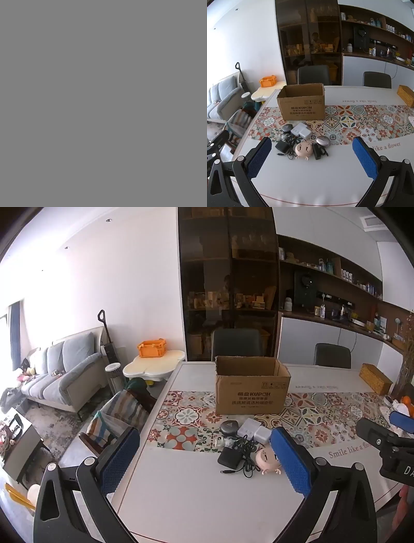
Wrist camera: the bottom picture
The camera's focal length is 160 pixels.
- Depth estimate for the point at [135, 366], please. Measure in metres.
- About 1.496 meters.
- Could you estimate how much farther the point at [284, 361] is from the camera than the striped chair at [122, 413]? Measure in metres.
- About 0.772 meters.
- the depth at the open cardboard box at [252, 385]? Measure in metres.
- About 0.455 meters.
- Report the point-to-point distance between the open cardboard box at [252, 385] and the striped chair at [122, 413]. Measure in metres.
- About 0.462 meters.
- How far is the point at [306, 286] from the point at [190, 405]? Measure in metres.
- About 1.637 meters.
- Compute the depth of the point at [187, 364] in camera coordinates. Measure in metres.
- About 0.889 meters.
